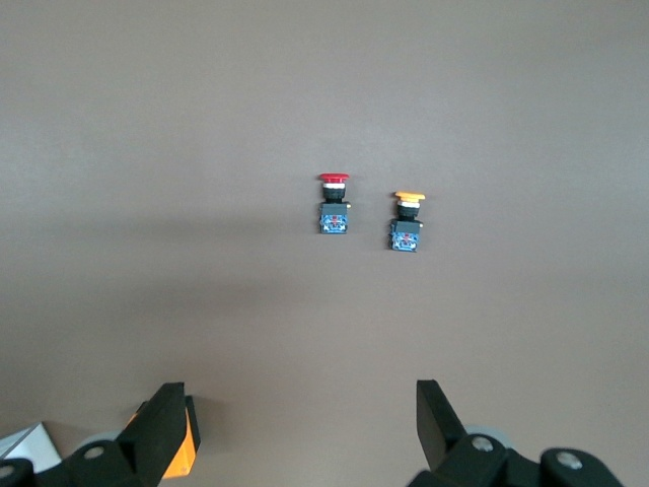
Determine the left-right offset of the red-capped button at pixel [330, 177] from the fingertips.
Right 1.8 centimeters.
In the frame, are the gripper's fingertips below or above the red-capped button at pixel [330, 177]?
Below.
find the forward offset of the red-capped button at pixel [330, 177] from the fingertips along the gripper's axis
Approximately 35.5 centimeters.
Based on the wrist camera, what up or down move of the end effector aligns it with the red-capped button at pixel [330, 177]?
Up 10.7 centimeters.
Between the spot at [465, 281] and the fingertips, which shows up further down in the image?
The fingertips.
